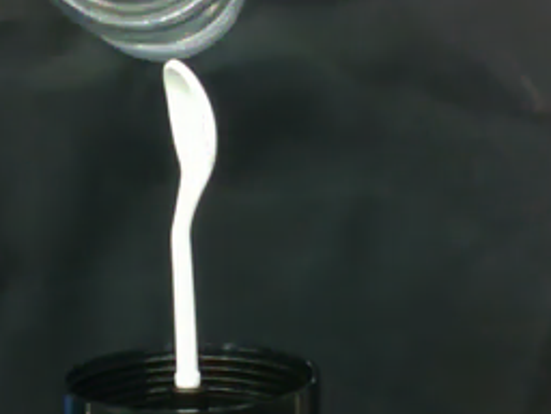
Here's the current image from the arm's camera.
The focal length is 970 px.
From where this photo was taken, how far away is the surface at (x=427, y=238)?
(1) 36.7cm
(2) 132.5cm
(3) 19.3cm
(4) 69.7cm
1
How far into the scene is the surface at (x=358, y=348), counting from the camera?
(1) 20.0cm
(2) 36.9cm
2
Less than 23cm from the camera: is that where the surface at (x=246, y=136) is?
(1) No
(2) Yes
1
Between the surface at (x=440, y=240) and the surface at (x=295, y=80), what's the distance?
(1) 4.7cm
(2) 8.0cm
2
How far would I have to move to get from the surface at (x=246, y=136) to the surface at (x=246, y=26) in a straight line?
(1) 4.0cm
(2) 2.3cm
1
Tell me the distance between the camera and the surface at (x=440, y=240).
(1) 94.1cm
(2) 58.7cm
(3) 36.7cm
3
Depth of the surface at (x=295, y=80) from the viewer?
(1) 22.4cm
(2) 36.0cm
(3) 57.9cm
2
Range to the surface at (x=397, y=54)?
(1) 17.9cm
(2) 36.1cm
2
